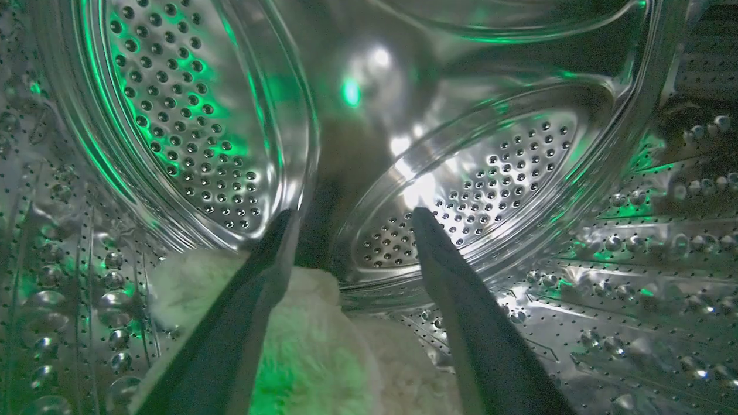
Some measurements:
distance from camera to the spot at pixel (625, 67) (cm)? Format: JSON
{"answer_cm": 25.4}
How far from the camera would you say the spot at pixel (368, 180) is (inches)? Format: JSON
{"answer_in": 12.2}
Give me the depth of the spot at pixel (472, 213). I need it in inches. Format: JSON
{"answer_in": 12.9}
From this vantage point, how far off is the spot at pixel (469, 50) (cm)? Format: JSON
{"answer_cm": 25.6}
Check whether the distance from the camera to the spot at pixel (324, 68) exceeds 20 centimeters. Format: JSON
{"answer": true}
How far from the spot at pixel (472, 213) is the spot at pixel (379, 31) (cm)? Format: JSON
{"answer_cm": 21.1}
